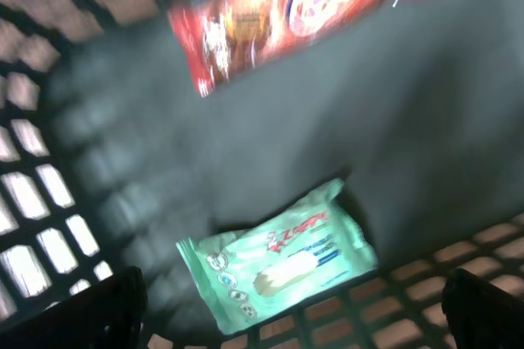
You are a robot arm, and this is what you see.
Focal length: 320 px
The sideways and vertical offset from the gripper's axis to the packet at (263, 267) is 20 millimeters to the left and 84 millimeters down.
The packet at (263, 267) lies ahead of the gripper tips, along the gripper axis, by 100 millimeters.
